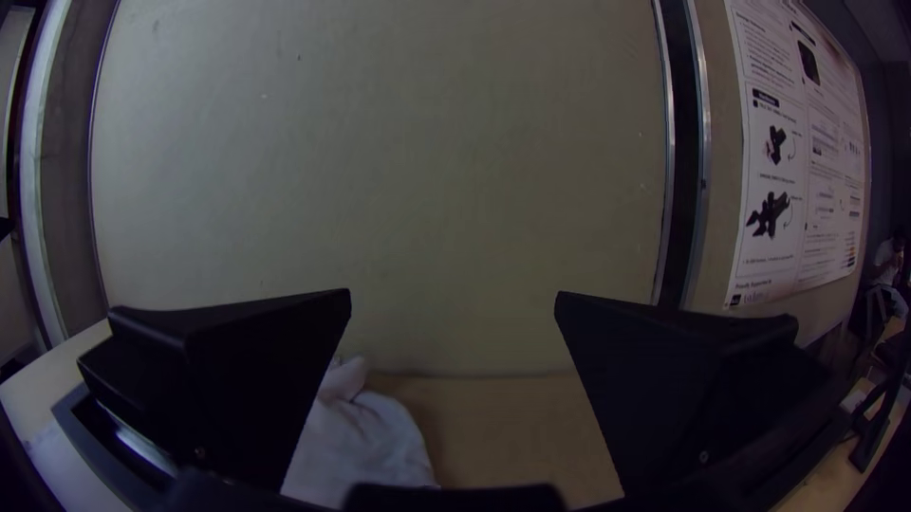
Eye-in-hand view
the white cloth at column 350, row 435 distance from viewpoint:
35.9 cm
